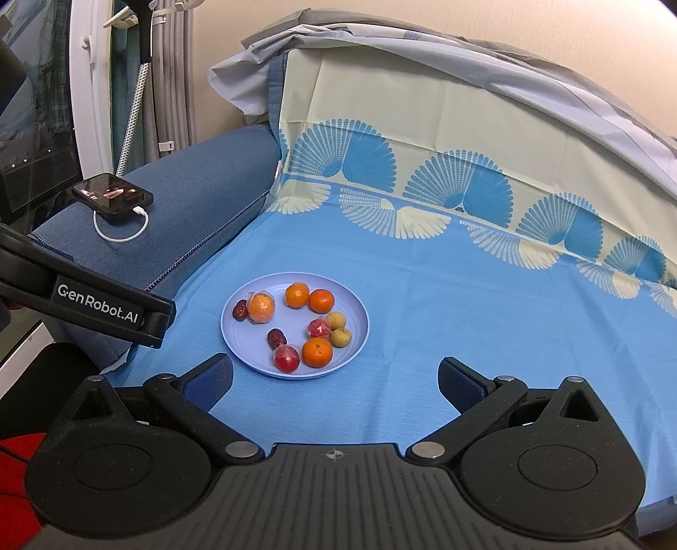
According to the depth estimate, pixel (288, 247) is 59.8 cm from the camera.
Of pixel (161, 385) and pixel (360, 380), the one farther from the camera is pixel (360, 380).
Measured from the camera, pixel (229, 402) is 33.2 cm away.
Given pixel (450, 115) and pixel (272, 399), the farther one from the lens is pixel (450, 115).
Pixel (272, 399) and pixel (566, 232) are 78.1 cm apart.
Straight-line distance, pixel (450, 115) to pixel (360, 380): 61.4 cm.
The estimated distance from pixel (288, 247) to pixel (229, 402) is 33.7 cm.
